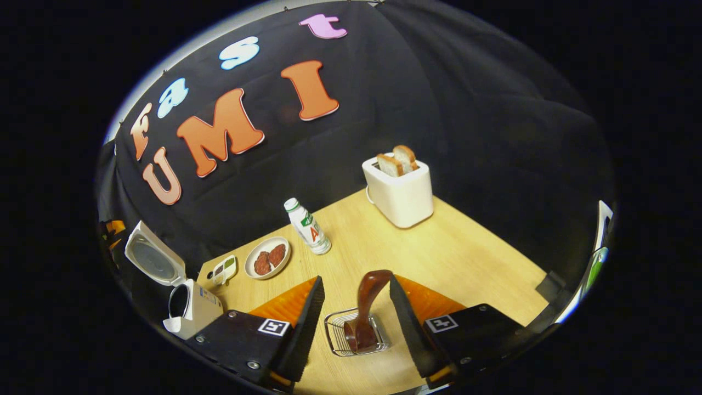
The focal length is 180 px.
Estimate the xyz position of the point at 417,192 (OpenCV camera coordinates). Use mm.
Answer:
(148, -22, 387)

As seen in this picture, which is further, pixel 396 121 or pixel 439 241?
pixel 396 121

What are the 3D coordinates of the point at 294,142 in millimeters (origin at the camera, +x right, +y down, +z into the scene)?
(-233, -264, 635)

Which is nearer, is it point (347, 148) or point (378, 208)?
point (378, 208)

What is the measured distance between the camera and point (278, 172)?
0.676 m

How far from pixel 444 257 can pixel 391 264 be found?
0.125 meters

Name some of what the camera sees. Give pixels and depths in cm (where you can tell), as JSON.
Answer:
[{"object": "wire chopstick holder", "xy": [335, 333]}, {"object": "pale wooden worktop", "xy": [466, 258], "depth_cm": 30.6}, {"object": "glossy brown wooden spoon", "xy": [366, 312]}]

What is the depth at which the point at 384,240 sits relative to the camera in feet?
1.501

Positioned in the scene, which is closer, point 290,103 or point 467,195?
point 290,103

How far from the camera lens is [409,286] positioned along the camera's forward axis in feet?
0.371

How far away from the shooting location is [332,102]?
591mm

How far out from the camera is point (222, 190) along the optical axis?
631 mm

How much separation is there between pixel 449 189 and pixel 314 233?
729 mm

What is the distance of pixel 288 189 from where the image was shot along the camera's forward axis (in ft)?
2.379

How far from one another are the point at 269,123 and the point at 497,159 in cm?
90.8

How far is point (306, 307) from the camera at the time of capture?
0.096 m

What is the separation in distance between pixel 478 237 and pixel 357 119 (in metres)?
0.635

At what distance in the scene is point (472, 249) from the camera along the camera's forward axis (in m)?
0.314
